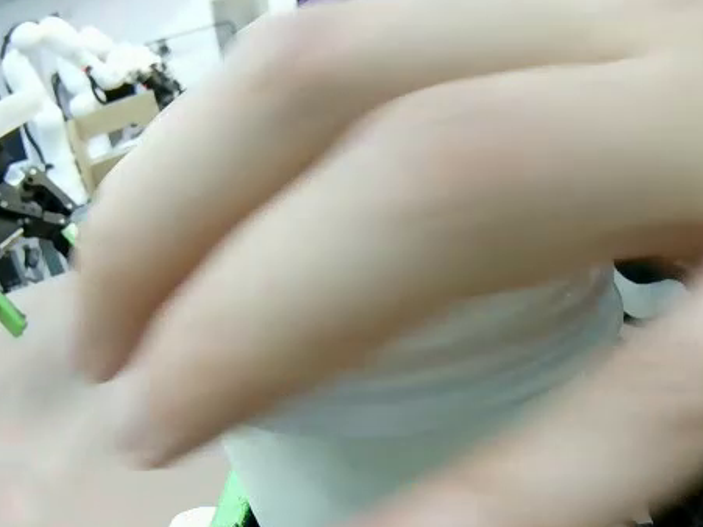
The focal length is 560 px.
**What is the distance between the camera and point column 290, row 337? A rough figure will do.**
About 6 cm.

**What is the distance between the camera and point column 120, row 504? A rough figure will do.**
About 33 cm.

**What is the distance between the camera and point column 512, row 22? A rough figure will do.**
About 7 cm.

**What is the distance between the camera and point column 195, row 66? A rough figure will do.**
About 574 cm.

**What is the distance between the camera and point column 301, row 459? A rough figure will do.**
About 8 cm.

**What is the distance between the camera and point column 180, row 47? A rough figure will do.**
About 563 cm.

